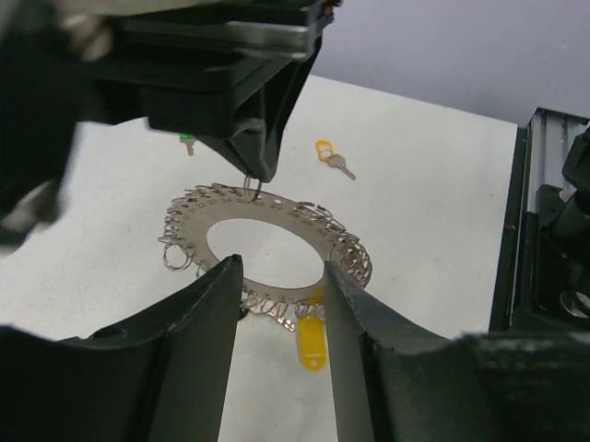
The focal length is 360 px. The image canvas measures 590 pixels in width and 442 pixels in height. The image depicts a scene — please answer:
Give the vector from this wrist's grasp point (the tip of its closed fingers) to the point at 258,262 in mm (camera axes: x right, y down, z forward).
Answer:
(-30, 22, 225)

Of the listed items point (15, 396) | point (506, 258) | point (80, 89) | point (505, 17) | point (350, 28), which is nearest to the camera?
point (15, 396)

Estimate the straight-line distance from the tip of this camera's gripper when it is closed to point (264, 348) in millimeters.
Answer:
187

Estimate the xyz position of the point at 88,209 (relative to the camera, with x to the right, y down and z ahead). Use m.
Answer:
(-0.241, -0.018, 0.423)

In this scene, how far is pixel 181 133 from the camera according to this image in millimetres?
90

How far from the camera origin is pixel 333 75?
27.52 inches

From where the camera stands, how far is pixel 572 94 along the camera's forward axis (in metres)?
0.550

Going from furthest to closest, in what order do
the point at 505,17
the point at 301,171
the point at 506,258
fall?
the point at 505,17 → the point at 301,171 → the point at 506,258

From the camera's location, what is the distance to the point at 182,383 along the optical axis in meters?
0.074

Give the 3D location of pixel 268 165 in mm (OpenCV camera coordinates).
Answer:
(-12, -30, 180)

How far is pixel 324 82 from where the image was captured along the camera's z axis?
2.121 ft

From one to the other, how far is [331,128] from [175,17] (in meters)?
0.485

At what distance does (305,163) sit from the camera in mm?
488

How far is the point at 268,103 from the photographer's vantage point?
0.508 ft

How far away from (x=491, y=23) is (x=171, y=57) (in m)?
0.618

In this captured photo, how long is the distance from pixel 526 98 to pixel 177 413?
0.692 meters

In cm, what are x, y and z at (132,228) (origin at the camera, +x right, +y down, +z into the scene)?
(-18.0, 0.4, 40.4)

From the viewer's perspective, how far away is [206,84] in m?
0.081

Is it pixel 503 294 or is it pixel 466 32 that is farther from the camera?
pixel 466 32

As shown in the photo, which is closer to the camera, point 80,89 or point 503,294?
point 80,89

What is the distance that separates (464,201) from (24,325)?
0.483 metres

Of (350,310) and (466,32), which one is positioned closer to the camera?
(350,310)

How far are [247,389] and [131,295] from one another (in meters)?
0.147

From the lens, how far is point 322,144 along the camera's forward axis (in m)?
0.517

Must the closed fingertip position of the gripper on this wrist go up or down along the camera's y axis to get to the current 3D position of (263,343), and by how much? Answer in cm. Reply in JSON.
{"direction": "down", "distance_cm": 8.6}

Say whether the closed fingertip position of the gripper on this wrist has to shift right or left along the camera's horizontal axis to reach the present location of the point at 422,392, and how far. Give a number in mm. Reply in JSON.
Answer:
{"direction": "right", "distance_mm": 20}

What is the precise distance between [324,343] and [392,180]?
0.801 ft
